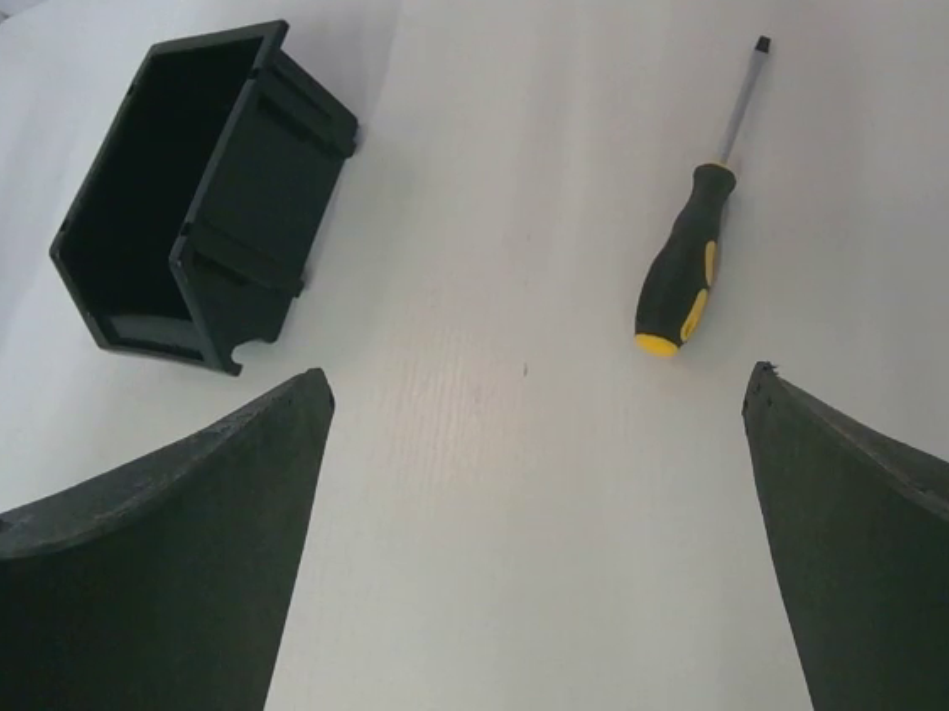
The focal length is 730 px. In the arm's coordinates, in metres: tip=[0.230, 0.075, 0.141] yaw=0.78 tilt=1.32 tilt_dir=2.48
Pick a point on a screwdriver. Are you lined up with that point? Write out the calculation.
Screwdriver: at (684, 264)
Spot straight below the gripper: (708, 484)
Gap right in the image ≈ 0.002 m
Gap up in the image ≈ 0.079 m
Image right, in the arm's axes = (cos(yaw), sin(yaw)) = (cos(0.78), sin(0.78)) = (0.711, 0.703)
Image up, in the arm's axes = (-sin(yaw), cos(yaw)) = (-0.703, 0.711)
Move = gap right * image right + gap up * image up = 0.002 * (0.711, 0.703) + 0.079 * (-0.703, 0.711) = (-0.054, 0.058) m
Target = tip + move = (0.230, 0.075) + (-0.054, 0.058) = (0.176, 0.133) m
Length of the move = sqrt((-0.054)^2 + 0.058^2) = 0.079 m
Lined up (within 0.02 m)? 0.079 >= 0.02, so no
